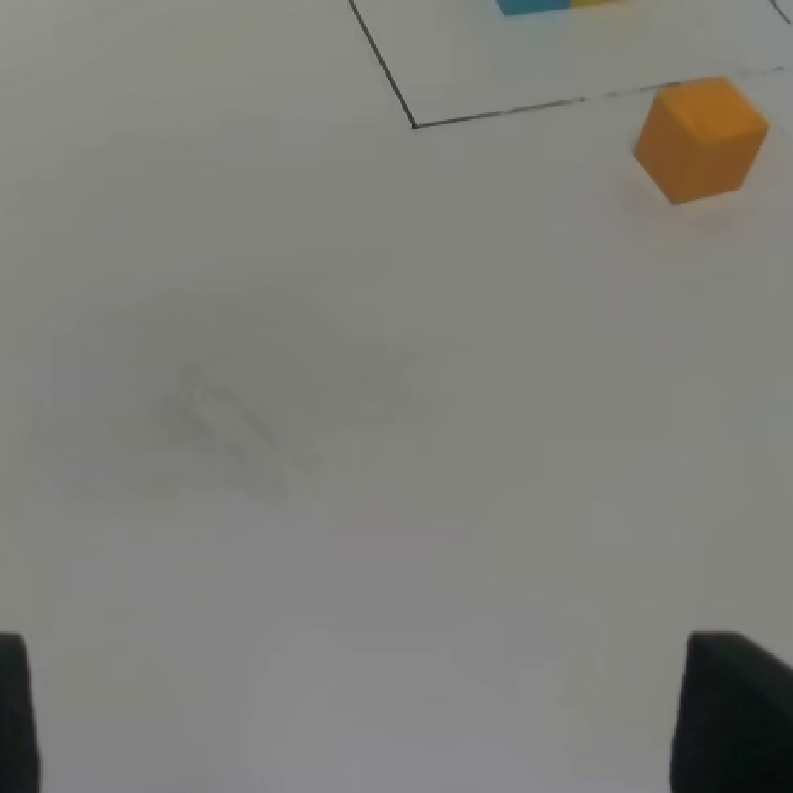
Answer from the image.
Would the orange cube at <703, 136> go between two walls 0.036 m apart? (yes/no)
No.
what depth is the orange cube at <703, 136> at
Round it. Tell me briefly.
The orange cube at <703, 136> is at a depth of 47 cm.
